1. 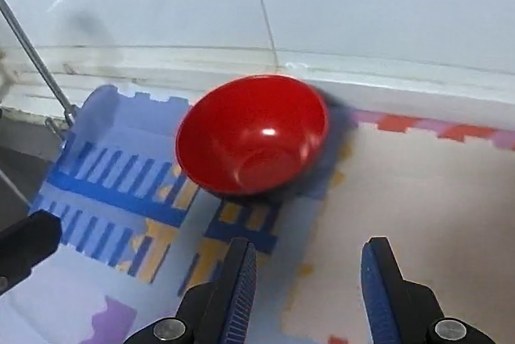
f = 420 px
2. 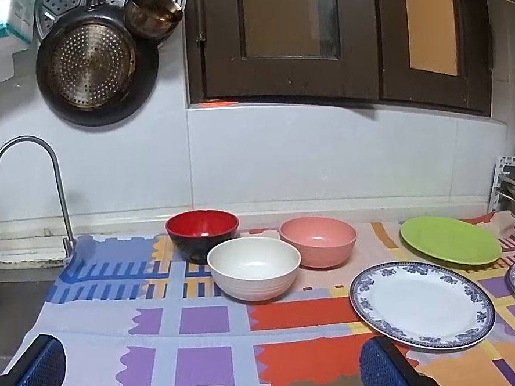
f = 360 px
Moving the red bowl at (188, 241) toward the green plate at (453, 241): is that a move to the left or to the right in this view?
Right.
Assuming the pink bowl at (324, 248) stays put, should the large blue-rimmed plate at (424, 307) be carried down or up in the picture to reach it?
Up.
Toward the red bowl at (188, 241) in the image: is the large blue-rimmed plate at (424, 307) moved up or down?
Up.
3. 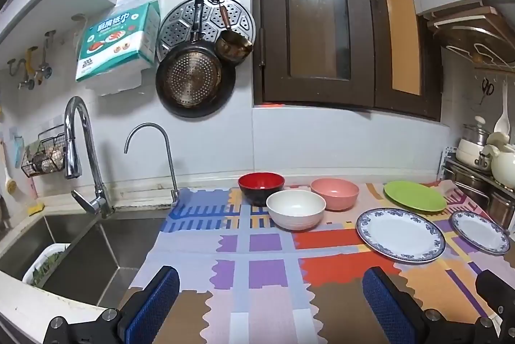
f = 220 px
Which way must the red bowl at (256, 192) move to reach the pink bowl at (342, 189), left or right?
Right.
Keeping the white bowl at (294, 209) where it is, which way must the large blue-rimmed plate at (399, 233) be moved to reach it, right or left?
Left.
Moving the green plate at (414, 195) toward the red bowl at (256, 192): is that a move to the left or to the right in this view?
Left.
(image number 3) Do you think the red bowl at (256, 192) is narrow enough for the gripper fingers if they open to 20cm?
Yes.
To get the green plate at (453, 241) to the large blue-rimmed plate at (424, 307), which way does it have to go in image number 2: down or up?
Down.
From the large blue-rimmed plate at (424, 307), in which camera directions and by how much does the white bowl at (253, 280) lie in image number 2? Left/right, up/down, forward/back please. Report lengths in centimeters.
Left 24.2cm, up 4.3cm, forward 0.5cm.
